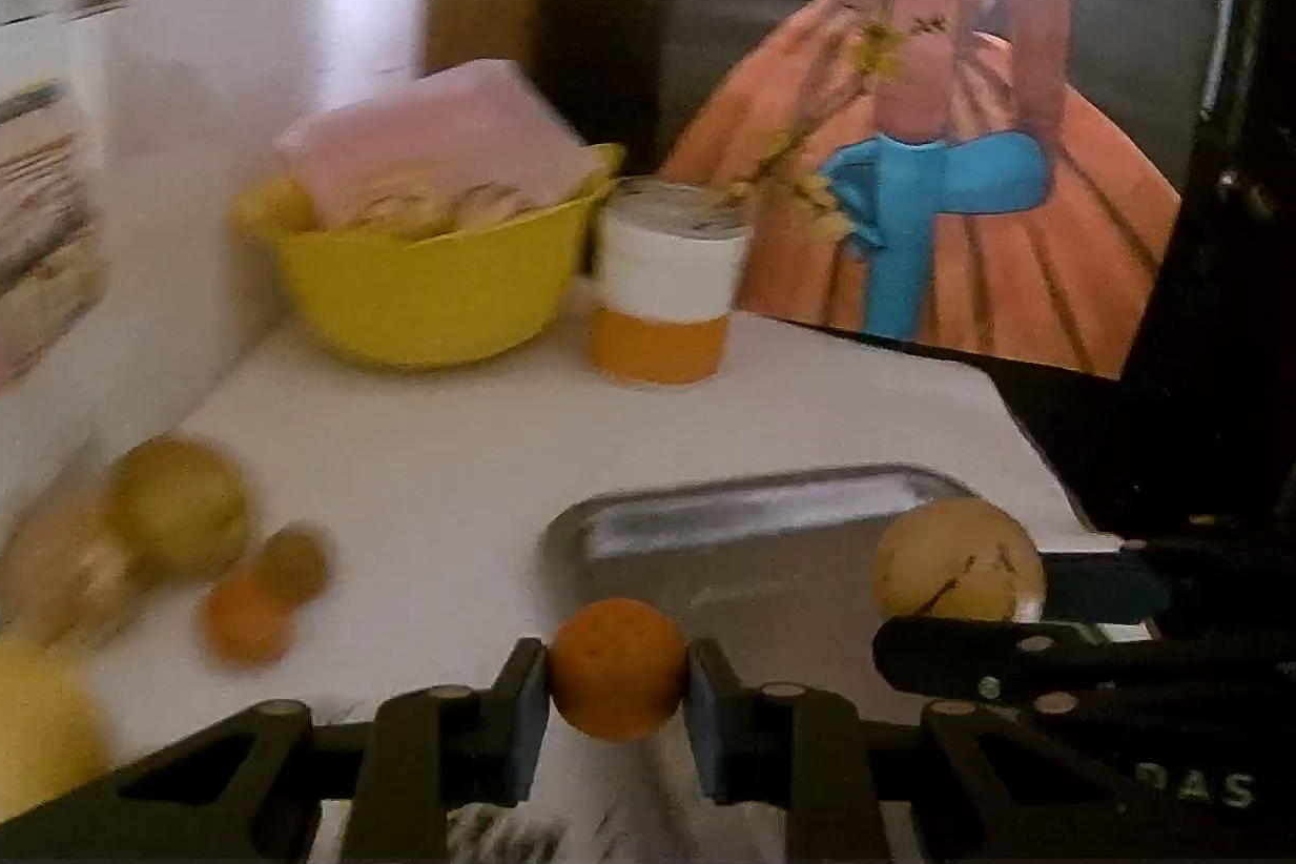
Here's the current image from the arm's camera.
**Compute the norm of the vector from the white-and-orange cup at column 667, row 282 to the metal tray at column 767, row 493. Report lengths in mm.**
~130 mm

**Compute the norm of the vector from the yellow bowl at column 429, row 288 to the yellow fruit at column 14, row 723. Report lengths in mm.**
~269 mm

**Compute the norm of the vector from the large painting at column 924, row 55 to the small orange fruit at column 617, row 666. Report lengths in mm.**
~723 mm

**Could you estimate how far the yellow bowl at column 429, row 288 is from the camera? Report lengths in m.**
~0.361 m

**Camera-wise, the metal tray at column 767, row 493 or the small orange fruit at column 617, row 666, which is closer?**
the small orange fruit

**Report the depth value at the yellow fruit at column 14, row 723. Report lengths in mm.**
~148 mm

